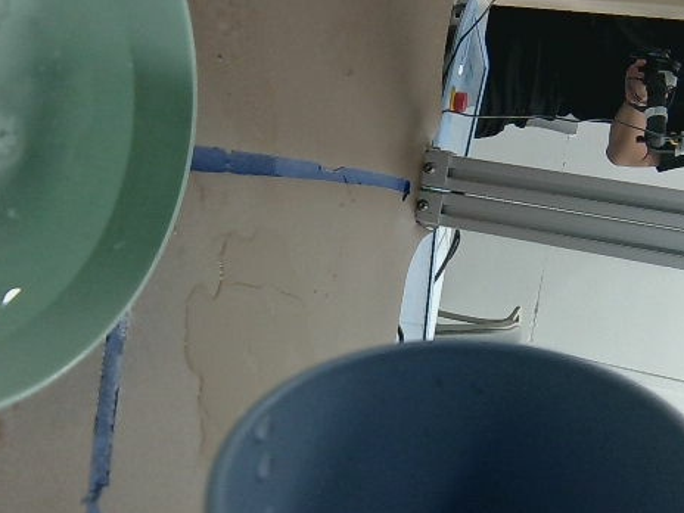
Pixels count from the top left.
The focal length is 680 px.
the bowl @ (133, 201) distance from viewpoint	19.0cm
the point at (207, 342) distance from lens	31.3cm
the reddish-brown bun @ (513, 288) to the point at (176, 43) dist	Can't see any reddish-brown bun
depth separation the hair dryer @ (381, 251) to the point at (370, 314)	Not in the image
